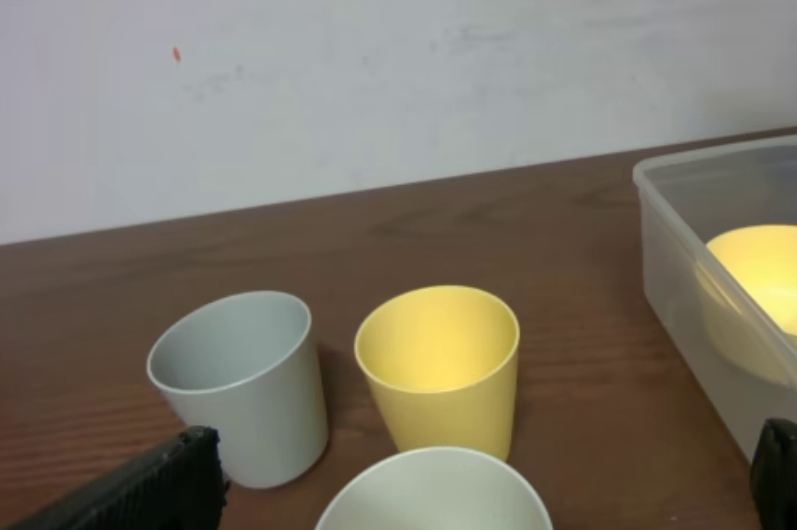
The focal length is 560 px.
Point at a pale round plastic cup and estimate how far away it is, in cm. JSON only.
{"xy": [272, 431], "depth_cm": 26.6}
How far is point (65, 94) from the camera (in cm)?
50.9
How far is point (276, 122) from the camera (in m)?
0.544
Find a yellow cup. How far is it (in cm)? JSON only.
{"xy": [435, 342], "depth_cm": 30.0}
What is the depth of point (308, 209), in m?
0.573
